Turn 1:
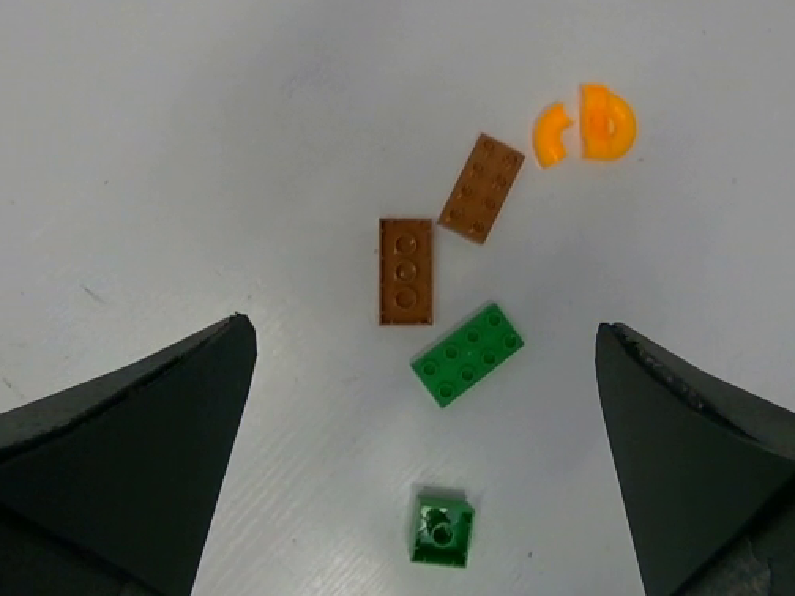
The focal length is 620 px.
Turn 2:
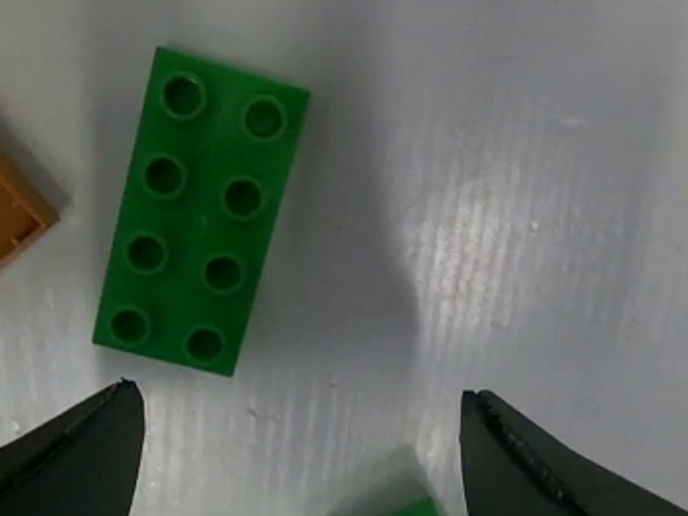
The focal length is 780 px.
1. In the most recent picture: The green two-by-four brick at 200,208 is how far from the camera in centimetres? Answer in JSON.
{"value_cm": 16.1}
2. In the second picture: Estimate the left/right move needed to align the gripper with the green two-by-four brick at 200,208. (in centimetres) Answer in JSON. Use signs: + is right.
{"right_cm": -2.1}
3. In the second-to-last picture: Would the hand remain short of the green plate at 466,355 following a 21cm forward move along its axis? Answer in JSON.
{"value": false}
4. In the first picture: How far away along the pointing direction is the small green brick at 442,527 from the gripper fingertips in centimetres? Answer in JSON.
{"value_cm": 2.3}
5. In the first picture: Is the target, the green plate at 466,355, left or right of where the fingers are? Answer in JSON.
{"value": "right"}
